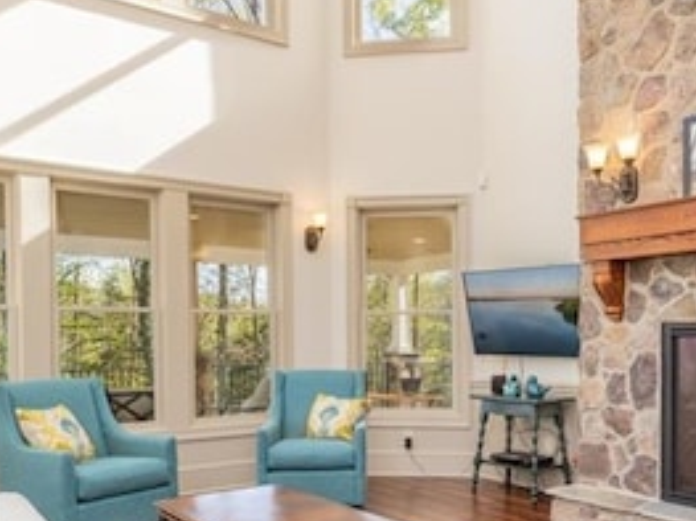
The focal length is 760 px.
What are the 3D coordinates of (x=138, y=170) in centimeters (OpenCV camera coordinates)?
(-142, -58, 551)

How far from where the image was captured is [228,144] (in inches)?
233

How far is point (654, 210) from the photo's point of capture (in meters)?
3.79

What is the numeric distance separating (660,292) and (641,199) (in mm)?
512

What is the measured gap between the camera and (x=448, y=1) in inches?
247

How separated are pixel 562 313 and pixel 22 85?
150 inches

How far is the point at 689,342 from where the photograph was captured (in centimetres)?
380

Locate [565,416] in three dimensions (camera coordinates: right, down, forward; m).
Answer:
(1.58, 1.13, 5.26)

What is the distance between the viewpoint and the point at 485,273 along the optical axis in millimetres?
5596

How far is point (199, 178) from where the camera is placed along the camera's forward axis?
5.74 metres

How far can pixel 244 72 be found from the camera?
6.04 metres

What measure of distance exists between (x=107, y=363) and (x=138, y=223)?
3.36ft

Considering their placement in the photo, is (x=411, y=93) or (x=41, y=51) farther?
(x=411, y=93)

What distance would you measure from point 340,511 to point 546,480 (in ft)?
8.74

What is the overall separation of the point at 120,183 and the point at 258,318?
4.66 feet

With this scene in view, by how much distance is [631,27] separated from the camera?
4.23 metres

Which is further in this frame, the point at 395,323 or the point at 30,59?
the point at 395,323

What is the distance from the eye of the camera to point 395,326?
20.4ft

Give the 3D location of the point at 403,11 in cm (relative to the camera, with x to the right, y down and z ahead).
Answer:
(48, -196, 641)

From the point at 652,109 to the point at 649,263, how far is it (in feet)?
2.66
